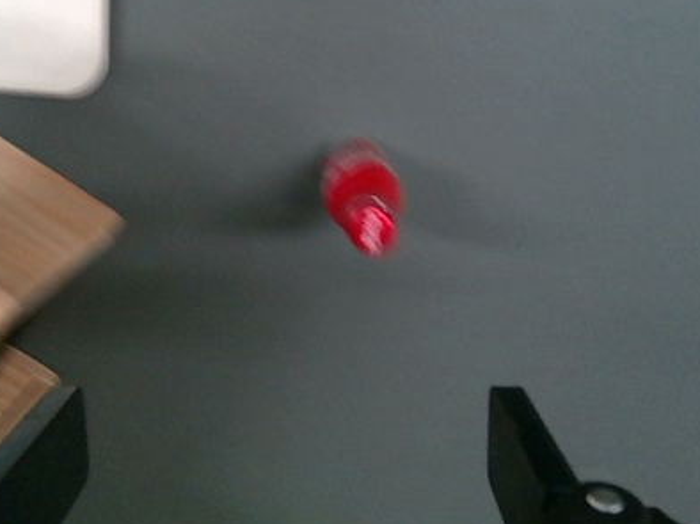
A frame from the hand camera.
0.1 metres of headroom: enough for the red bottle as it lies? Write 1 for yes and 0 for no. 0
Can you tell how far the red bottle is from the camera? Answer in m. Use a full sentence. The z-distance from the camera to the red bottle is 0.438 metres.
